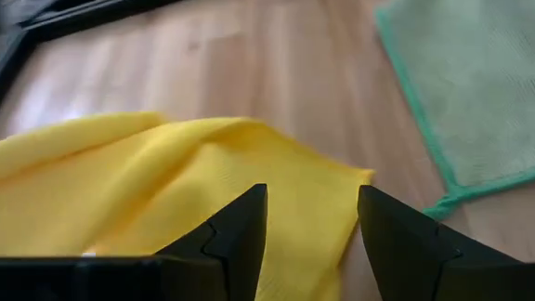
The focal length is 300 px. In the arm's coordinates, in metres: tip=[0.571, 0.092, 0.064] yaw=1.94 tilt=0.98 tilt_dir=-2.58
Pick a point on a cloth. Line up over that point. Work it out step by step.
Cloth: at (484, 41)
Where the gripper would land: (340, 244)
Gap right in the image ≈ 0.105 m
Gap up in the image ≈ 0.119 m
Image right, in the arm's axes = (cos(yaw), sin(yaw)) = (cos(1.94), sin(1.94)) = (-0.361, 0.933)
Image up, in the arm's axes = (-sin(yaw), cos(yaw)) = (-0.933, -0.361)
Move = gap right × image right + gap up × image up = 0.105 × (-0.361, 0.933) + 0.119 × (-0.933, -0.361) = (-0.149, 0.055) m
Target = tip + move = (0.571, 0.092) + (-0.149, 0.055) = (0.422, 0.147) m
Length of the move = √((-0.149)² + 0.055²) = 0.159 m
Lined up to begin with (within 0.02 m)? 0.159 ≥ 0.02, so no
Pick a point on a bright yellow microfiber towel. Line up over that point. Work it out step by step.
Bright yellow microfiber towel: at (151, 169)
Where the gripper would land: (340, 244)
Gap right in the image ≈ -0.114 m
Gap up in the image ≈ 0.051 m
Image right, in the arm's axes = (cos(yaw), sin(yaw)) = (cos(1.94), sin(1.94)) = (-0.361, 0.933)
Image up, in the arm's axes = (-sin(yaw), cos(yaw)) = (-0.933, -0.361)
Move = gap right × image right + gap up × image up = -0.114 × (-0.361, 0.933) + 0.051 × (-0.933, -0.361) = (-0.006, -0.125) m
Target = tip + move = (0.571, 0.092) + (-0.006, -0.125) = (0.565, -0.033) m
Length of the move = √((-0.006)² + (-0.125)²) = 0.125 m
Lined up to begin with (within 0.02 m)? 0.125 ≥ 0.02, so no
